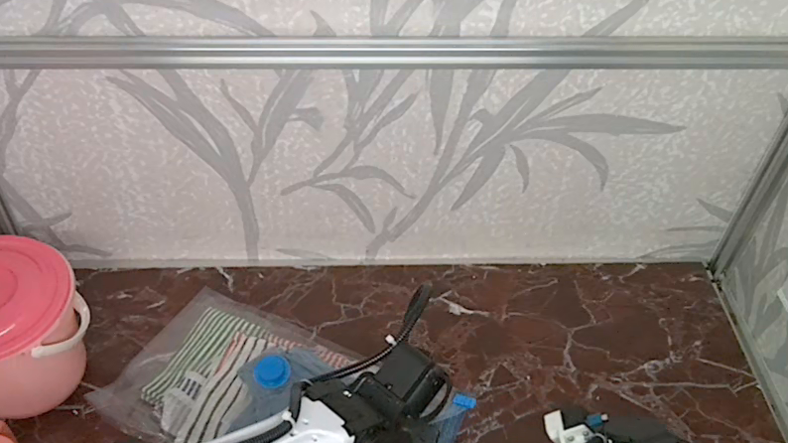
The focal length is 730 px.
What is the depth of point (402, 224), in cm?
121.5
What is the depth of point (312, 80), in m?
1.014
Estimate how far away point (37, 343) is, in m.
0.905
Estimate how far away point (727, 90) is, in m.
1.032
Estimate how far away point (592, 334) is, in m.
1.144
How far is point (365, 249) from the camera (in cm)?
125.4
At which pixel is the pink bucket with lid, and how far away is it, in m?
(5, 318), 0.914 m
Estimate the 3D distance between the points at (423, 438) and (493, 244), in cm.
53.1
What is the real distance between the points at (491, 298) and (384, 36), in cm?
44.7
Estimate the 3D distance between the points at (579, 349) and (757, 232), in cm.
35.7
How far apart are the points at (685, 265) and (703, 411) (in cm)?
30.1
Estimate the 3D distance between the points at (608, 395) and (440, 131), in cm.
46.2
